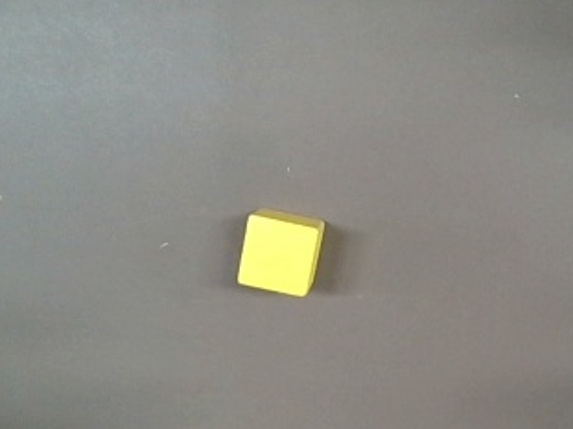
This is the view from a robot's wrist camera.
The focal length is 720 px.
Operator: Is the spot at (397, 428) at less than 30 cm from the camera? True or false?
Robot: false
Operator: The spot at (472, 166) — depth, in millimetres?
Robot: 512 mm
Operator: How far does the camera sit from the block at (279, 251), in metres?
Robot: 0.494 m
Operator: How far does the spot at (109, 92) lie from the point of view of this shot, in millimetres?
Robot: 548 mm
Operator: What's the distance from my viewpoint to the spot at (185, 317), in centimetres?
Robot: 55.8 cm
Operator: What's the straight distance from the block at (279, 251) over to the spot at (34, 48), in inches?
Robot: 9.3 in
